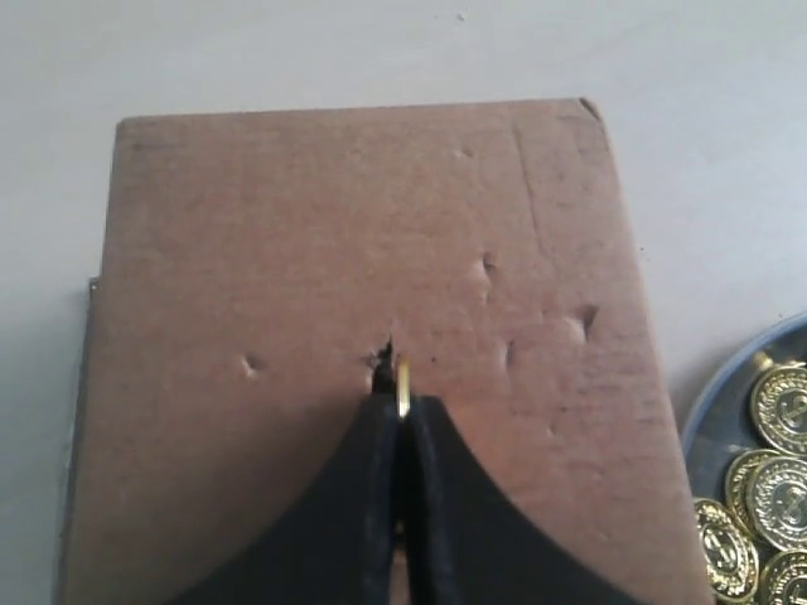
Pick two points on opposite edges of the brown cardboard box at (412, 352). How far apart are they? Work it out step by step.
Actual size ≈ 13.4 cm
Edges: (90, 352), (653, 352)
Size in the image = 653 − 90 = 563 px
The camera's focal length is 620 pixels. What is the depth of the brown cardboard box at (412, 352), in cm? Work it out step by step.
Depth = focal length × actual size ÷ size in the image = 620 × 13.4 ÷ 563 = 14.8 cm
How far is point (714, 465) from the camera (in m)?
0.24
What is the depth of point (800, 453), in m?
0.24
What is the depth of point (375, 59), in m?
0.31
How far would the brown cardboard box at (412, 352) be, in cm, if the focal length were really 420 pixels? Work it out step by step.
Depth = focal length × actual size ÷ size in the image = 420 × 13.4 ÷ 563 = 10.0 cm
